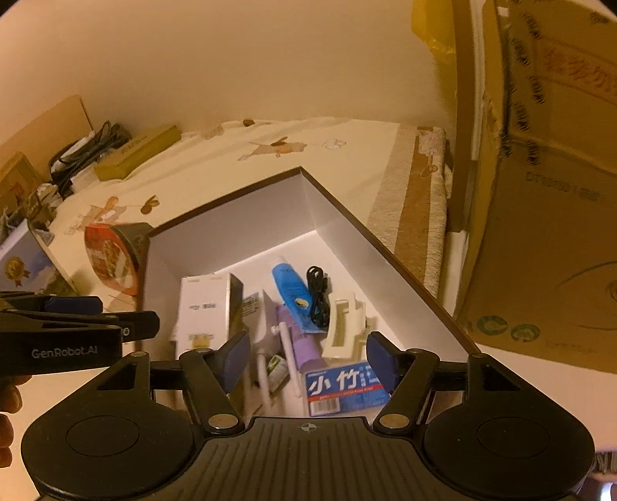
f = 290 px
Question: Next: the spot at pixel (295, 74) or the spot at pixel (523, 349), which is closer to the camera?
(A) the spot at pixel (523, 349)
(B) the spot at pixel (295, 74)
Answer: (A)

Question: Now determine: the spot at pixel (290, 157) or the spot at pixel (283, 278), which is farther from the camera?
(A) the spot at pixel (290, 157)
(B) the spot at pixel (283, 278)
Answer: (A)

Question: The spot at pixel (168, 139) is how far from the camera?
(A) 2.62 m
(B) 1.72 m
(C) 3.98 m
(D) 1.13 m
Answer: (D)

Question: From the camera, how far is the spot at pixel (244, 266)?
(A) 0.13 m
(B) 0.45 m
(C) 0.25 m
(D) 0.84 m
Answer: (B)

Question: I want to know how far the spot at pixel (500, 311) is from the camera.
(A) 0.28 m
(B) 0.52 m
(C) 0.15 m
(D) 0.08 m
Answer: (A)

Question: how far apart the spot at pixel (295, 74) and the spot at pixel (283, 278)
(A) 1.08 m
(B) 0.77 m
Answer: (B)

